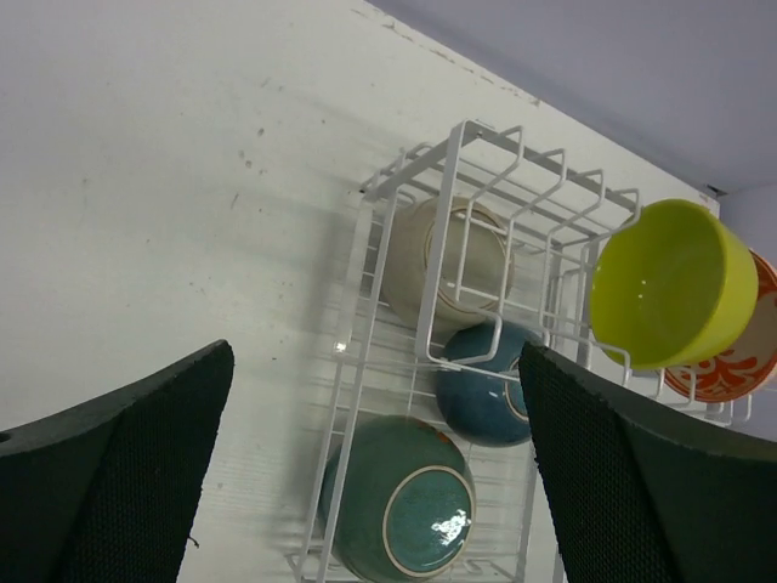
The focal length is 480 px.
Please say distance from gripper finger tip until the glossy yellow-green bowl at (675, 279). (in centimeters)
26.8
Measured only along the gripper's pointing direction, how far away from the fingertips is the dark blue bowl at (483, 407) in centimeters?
14.2
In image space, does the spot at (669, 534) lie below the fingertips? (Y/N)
Y
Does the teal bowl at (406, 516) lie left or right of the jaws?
right
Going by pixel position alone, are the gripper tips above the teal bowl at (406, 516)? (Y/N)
Y
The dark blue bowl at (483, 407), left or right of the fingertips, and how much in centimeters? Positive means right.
+9.3
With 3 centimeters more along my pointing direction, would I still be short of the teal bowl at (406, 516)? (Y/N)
Y
